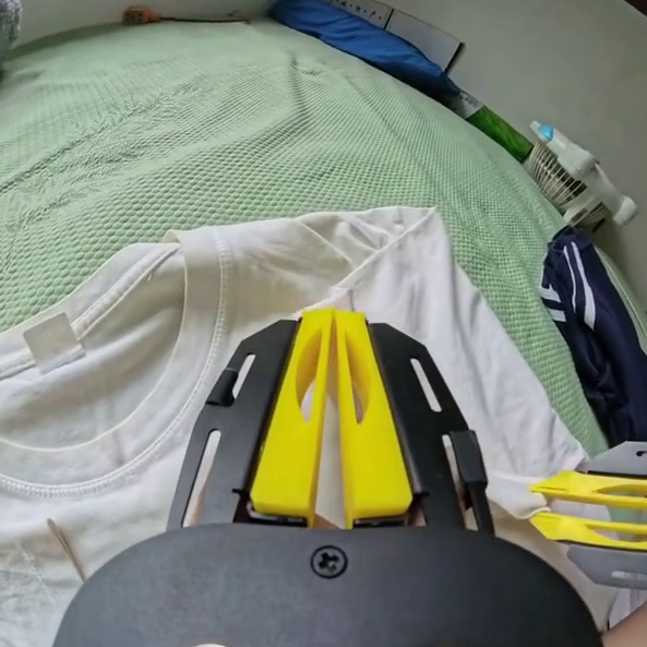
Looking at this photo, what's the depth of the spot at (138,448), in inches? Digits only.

6.5

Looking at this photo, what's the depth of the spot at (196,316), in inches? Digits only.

8.3

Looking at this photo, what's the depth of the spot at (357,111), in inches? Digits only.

20.3

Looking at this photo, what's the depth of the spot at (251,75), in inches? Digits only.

20.0

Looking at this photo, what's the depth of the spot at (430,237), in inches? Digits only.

11.3

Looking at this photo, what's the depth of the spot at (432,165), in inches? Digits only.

19.6

